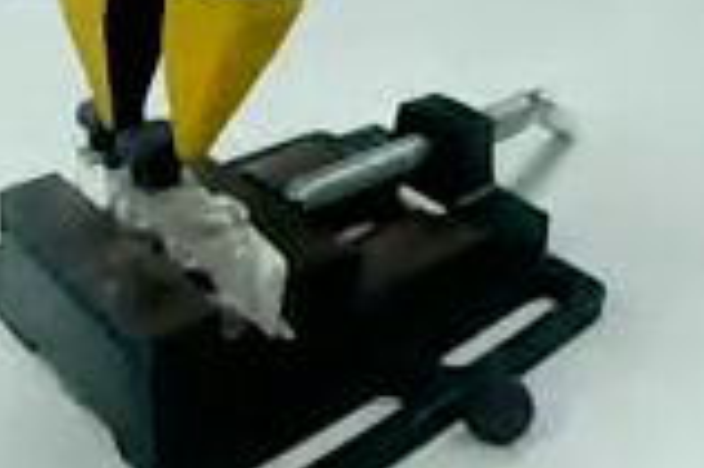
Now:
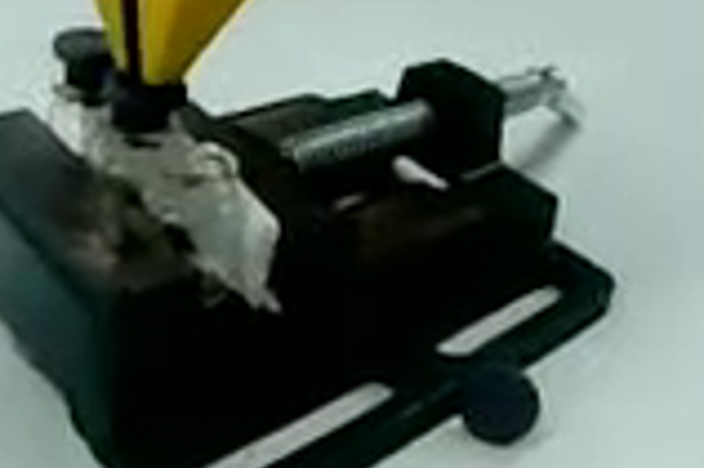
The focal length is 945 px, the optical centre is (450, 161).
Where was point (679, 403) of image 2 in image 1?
[668, 397]
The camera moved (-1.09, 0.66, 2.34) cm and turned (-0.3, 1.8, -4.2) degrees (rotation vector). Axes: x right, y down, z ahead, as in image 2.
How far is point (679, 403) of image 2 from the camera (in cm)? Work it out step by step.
Same point in image 1: (668, 397)
Lens distortion: too large to triangulate
Depth ≈ 23.8 cm
